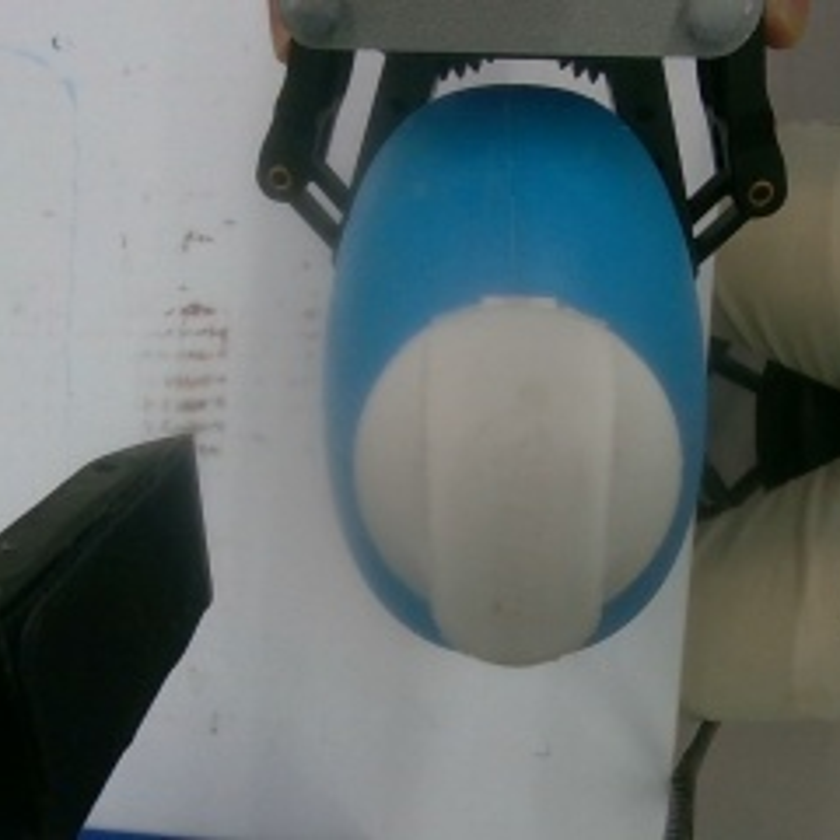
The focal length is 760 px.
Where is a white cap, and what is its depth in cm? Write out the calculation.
Location: (519, 509)
Endpoints: (417, 595), (615, 336)
Apparent size = √((615 − 417)² + (595 − 336)²) = 326 px
True size ≈ 3.7 cm
Distance from the camera = focal length × true size ÷ apparent size = 760 × 3.7 ÷ 326 = 8.6 cm
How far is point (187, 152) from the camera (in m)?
0.364
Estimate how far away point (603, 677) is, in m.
0.369
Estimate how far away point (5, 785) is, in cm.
6.4
